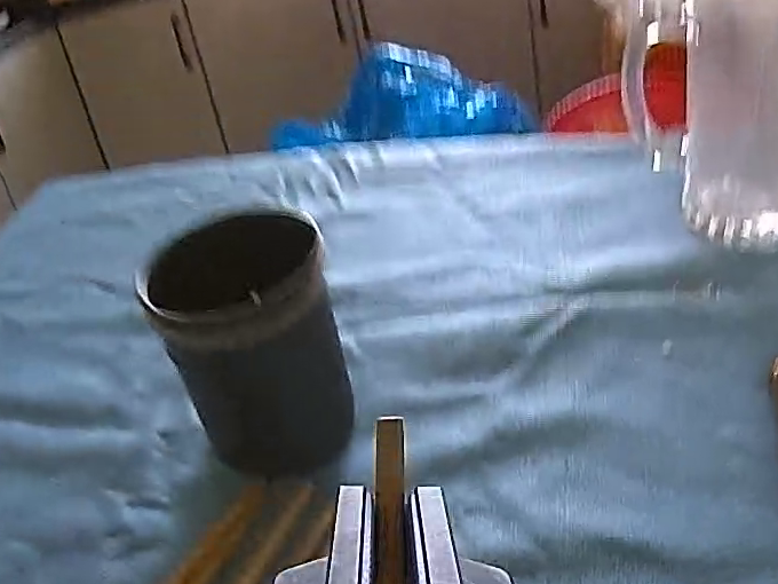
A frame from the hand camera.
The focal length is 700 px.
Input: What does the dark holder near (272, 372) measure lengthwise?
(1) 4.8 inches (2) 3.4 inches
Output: 1
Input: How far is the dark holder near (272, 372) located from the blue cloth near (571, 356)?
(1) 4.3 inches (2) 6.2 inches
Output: 2
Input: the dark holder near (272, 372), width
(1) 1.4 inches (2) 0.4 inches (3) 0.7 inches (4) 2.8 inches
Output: 4
